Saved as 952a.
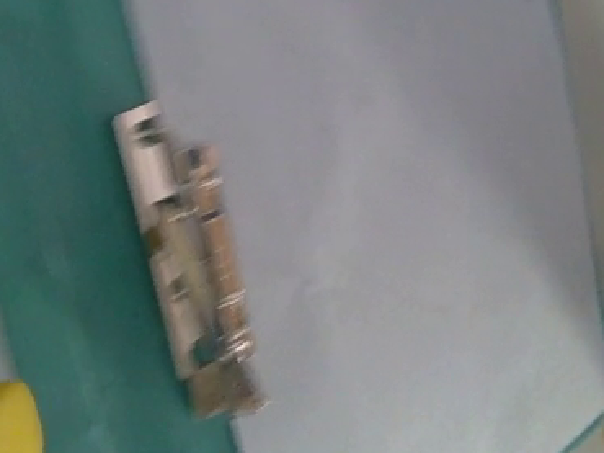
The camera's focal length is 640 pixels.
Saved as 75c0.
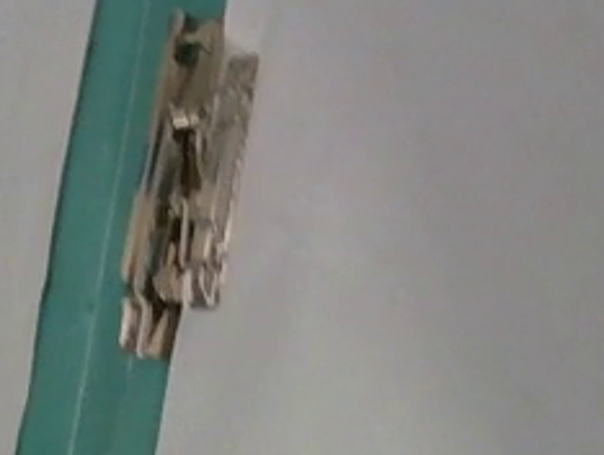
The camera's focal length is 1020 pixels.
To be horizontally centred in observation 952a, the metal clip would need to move right.
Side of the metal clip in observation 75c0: left.
